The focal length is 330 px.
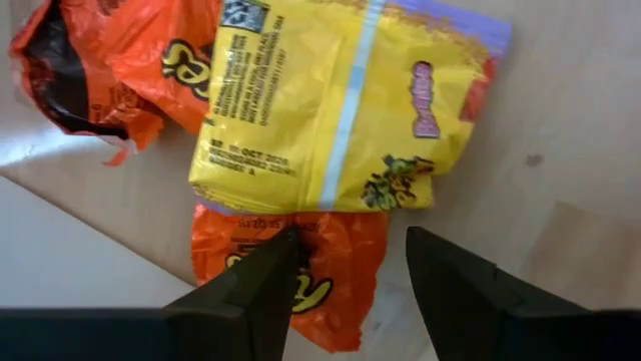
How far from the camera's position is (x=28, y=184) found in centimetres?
15.6

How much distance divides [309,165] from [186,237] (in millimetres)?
85

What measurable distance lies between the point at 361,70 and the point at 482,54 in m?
0.031

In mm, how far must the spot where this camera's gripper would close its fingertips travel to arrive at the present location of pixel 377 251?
13

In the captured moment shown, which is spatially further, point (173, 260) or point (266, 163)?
point (173, 260)

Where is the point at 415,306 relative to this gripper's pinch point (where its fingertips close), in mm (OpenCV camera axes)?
(25, 27, 13)

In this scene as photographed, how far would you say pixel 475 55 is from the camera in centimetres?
7.9

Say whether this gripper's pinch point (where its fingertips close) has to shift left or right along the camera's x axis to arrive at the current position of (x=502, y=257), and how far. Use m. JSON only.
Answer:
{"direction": "right", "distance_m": 0.050}

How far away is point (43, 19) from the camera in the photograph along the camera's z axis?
10.5 cm

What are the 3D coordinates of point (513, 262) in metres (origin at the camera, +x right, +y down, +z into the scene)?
(0.064, 0.026, 0.109)

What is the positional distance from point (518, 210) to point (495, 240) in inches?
0.49

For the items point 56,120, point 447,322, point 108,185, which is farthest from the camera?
point 108,185

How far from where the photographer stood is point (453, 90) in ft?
0.261

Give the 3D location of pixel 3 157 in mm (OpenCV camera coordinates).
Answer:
(-155, -12, 156)

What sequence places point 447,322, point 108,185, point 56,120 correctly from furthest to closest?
point 108,185
point 56,120
point 447,322

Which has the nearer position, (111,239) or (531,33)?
(531,33)

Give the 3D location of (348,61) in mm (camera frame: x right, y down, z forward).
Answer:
(6, -29, 78)

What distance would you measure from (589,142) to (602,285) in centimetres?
4.7

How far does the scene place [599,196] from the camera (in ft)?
0.318

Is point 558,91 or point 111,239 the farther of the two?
point 111,239

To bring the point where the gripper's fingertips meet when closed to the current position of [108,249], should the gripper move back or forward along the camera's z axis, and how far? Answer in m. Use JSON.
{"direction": "forward", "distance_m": 0.036}

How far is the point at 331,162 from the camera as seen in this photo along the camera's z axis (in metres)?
0.082

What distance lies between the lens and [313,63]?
3.09 inches

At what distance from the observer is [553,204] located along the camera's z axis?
0.101 m

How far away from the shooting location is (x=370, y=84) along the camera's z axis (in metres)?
0.078

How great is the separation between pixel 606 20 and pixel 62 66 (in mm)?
163

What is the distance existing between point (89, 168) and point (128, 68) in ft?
0.235
